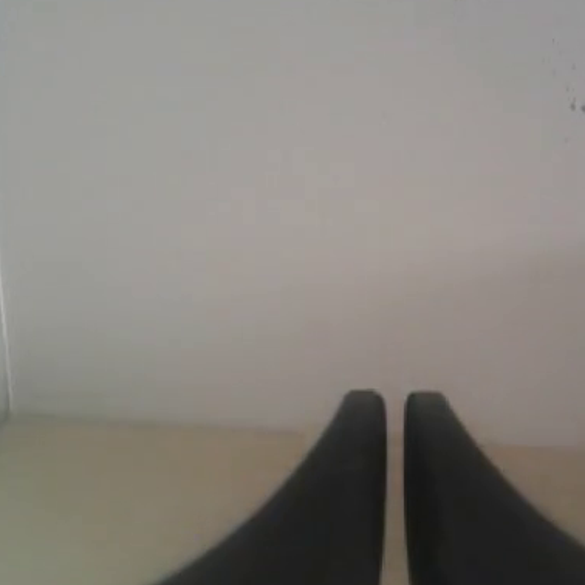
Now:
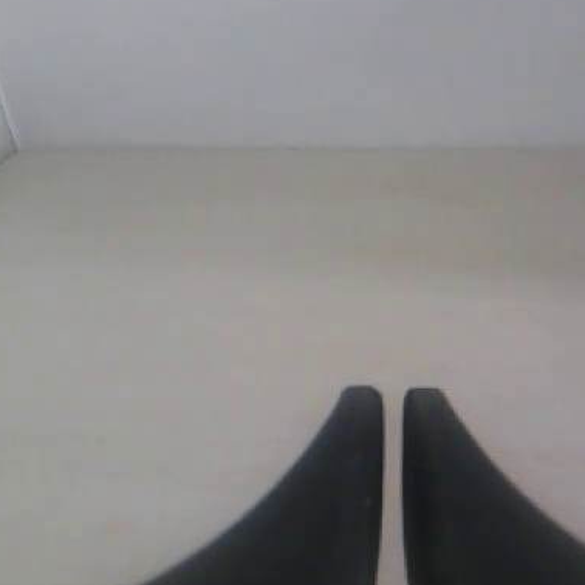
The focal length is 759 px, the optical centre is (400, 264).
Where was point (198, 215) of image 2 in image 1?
[181, 500]
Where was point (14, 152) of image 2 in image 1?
[8, 416]
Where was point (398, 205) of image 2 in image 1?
hidden
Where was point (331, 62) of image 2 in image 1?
[324, 354]
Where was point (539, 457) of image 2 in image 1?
out of view
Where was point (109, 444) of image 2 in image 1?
out of view
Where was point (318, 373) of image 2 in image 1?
out of view
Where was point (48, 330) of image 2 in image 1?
out of view
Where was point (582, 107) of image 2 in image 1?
[554, 410]
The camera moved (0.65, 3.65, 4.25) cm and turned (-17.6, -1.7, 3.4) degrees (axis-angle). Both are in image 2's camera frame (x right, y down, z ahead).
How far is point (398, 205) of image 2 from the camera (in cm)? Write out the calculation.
Match in image 1: hidden, so can't triangulate
Estimated depth ≈ 51.9 cm
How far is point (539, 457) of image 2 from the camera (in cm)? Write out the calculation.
Match in image 1: out of view, so can't triangulate
Estimated depth ≈ 31.8 cm
